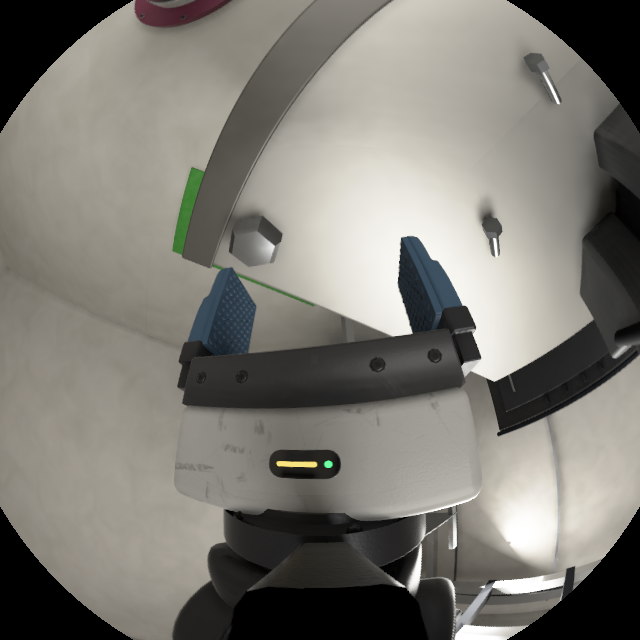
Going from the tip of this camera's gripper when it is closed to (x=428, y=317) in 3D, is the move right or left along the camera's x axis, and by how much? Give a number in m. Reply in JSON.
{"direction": "right", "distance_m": 0.045}

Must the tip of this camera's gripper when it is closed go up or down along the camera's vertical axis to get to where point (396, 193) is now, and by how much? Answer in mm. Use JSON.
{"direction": "up", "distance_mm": 117}

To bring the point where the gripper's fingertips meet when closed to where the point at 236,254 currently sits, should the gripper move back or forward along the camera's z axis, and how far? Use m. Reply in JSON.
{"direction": "forward", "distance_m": 0.122}

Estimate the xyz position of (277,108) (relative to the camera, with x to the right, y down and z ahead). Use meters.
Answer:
(-0.039, -0.193, 0.136)

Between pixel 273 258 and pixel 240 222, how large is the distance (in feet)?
0.202

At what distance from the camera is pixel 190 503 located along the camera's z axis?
137.5cm

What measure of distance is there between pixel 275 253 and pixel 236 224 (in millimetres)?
61

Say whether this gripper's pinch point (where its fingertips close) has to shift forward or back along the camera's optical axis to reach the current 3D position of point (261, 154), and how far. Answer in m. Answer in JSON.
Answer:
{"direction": "forward", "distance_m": 0.049}

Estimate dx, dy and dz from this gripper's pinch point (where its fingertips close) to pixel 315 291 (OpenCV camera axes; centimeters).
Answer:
(-0.6, -1.8, 21.8)

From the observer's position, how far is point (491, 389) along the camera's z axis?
1464 millimetres

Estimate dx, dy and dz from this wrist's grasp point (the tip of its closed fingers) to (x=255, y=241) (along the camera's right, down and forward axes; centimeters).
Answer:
(-7.3, -6.3, 10.8)

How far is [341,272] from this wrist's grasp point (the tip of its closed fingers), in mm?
194

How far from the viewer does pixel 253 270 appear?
0.307 m

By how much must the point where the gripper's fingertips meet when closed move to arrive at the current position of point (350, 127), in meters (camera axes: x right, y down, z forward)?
(0.030, -0.158, 0.029)

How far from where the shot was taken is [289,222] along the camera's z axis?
0.814 feet

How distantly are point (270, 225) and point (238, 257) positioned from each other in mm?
56

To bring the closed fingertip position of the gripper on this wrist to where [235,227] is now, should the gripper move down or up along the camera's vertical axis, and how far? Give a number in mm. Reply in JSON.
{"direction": "up", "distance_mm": 81}

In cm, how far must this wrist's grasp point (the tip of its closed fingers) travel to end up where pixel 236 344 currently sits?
6.2

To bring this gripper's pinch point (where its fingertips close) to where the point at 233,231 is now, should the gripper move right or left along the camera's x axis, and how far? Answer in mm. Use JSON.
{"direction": "left", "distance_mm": 99}

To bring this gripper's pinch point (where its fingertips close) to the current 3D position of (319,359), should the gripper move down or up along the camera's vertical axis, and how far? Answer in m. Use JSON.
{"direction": "down", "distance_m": 0.039}
